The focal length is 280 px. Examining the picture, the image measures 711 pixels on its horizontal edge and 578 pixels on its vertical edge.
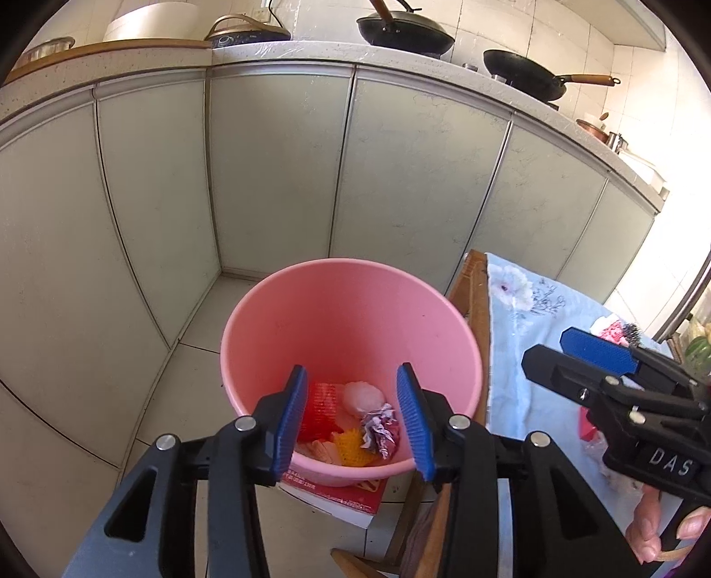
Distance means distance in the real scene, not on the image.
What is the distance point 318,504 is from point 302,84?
828 mm

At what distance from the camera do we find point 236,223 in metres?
0.777

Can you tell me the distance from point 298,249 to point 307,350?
53.7 cm

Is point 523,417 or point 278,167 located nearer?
point 523,417

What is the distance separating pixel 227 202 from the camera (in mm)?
732

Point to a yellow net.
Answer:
(352, 446)

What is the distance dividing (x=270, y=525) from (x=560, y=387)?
0.624m

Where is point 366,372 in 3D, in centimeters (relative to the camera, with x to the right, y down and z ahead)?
(1.6, 12.1, 38.8)

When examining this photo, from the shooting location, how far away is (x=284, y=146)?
62.4 centimetres

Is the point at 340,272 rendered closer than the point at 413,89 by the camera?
Yes

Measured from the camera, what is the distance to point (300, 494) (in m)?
0.317

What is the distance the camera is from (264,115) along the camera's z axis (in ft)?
1.858

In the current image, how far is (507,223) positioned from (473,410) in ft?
2.257

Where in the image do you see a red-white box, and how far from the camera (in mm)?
[342,494], 307 mm

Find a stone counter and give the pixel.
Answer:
[311,51]

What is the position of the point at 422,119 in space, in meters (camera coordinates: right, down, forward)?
(0.159, -0.404, 0.555)

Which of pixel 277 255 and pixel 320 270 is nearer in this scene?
pixel 320 270

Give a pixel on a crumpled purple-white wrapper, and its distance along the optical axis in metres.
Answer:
(379, 429), 0.337 metres

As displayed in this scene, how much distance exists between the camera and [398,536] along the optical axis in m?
0.408

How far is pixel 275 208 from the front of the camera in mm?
742

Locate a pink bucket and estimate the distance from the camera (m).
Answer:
(347, 312), 0.332 m

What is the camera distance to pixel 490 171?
61.3cm

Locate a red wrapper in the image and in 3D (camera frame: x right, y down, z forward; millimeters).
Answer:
(321, 403), at (-46, 155, 351)
